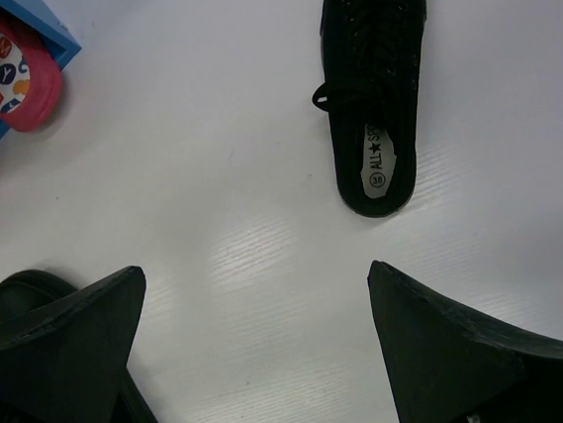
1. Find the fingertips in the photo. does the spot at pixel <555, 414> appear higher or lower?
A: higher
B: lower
B
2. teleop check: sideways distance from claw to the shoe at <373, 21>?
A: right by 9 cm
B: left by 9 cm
A
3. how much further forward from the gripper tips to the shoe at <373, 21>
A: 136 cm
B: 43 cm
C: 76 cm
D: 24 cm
D
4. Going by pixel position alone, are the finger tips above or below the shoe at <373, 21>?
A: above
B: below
B
